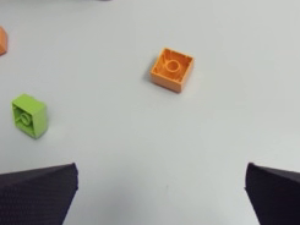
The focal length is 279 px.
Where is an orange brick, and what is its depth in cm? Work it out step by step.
Position in the image: (170, 69)
Endpoints: (163, 87), (177, 51)
Size in pixels = √((177 − 163)² + (87 − 51)²) = 39 px
Physical size ≈ 3.8 cm
Depth = focal length × physical size / size in pixels = 279 × 3.8 / 39 = 27.2 cm
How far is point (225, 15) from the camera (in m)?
0.310
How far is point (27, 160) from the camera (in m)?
0.253
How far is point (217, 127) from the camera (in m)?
0.256
